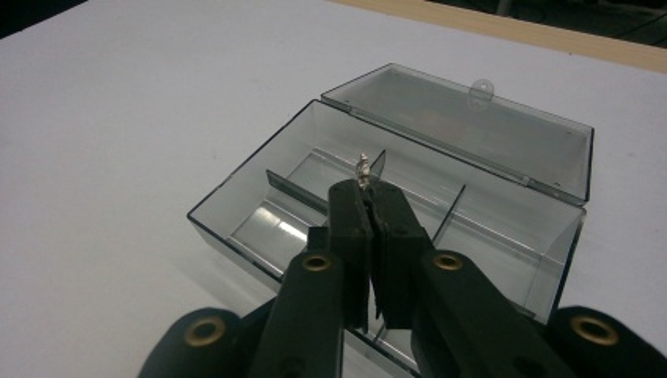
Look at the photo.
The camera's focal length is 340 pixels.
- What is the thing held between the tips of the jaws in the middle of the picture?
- A small shiny, silvery object
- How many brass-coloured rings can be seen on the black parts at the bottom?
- Four
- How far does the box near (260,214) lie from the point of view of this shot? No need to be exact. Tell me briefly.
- It's roughly 25 centimetres from the lens.
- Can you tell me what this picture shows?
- A dark robot gripper holds a small shiny, silvery item over an open, see-through plastic case with dividers on a white table.
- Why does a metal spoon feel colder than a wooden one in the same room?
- Metal conducts heat away from your hand faster than wood does.
